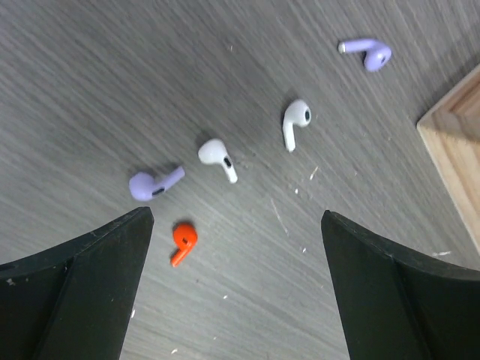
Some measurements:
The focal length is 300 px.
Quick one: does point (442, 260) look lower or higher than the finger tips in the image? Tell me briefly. Point (442, 260) is lower in the image.
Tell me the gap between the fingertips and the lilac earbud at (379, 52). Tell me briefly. Around 12.8 centimetres, I'd say.
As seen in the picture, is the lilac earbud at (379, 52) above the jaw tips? Yes.
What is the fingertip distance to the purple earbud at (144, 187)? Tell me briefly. 5.6 centimetres from the fingertips.
